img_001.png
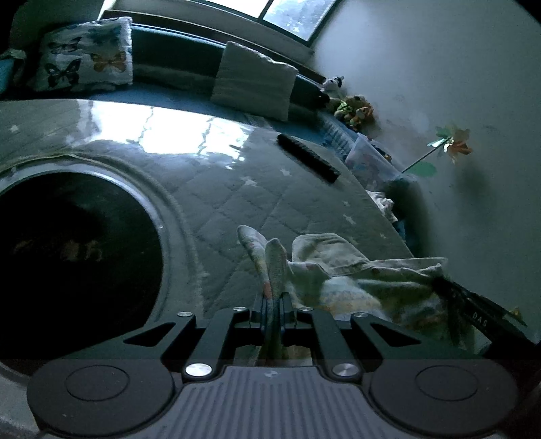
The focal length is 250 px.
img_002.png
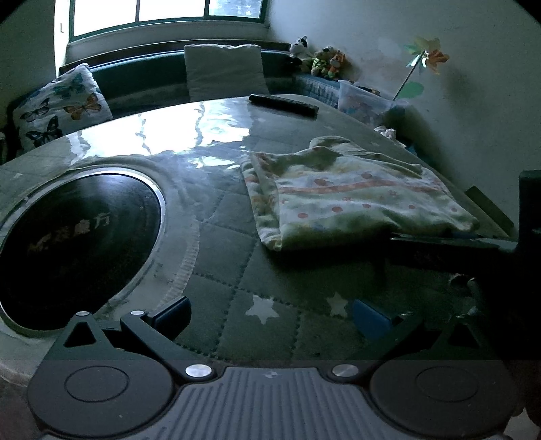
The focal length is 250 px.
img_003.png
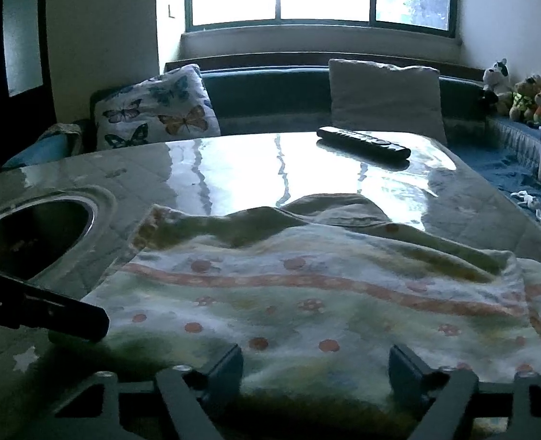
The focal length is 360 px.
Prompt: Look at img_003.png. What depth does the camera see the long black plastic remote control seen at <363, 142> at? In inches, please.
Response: 19.8 inches.

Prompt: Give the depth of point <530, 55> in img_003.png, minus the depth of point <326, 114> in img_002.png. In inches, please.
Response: 34.2 inches.

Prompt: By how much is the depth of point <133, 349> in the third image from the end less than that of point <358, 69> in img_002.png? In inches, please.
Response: 54.8 inches.

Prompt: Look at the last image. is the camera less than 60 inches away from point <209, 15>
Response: No.

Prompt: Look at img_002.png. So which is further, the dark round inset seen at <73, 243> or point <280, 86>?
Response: Point <280, 86>.

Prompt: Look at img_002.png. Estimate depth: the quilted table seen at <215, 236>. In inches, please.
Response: 8.9 inches.

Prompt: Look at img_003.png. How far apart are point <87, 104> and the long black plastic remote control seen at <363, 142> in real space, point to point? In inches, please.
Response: 80.2 inches.

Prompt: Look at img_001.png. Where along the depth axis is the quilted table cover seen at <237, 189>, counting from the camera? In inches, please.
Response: 13.6 inches.

